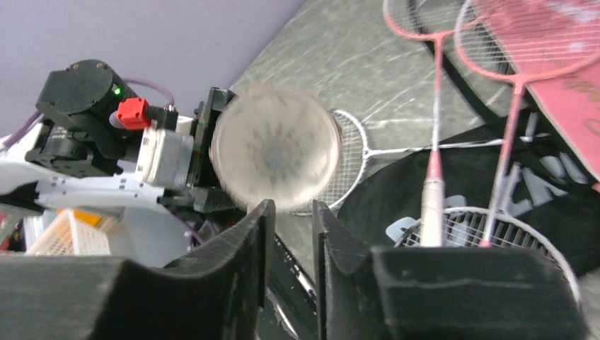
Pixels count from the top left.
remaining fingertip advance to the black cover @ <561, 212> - 10.8 cm
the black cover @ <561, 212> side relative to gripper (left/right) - right
